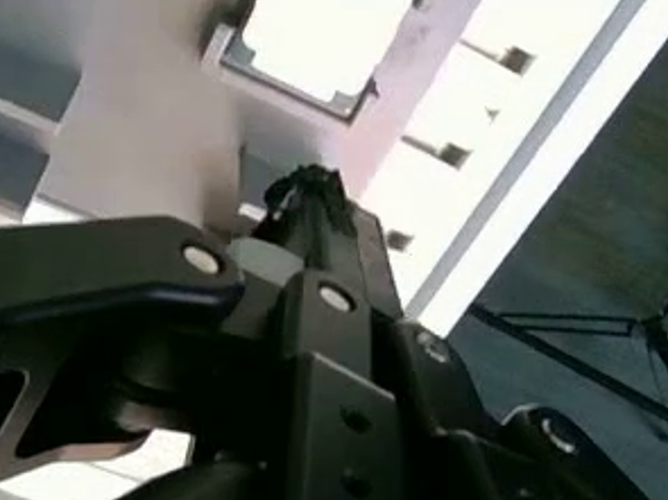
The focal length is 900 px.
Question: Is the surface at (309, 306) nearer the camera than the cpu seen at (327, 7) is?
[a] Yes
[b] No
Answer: a

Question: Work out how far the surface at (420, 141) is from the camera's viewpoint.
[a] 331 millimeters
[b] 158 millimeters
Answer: a

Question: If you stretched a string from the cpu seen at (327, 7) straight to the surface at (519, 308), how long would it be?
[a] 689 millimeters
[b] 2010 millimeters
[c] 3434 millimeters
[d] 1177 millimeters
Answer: d

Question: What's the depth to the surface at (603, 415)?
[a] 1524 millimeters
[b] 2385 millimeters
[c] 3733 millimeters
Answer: a

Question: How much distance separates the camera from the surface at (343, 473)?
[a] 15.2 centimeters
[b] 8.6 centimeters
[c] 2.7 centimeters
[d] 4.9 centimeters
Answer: b

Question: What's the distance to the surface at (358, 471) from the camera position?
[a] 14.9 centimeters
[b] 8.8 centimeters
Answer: b

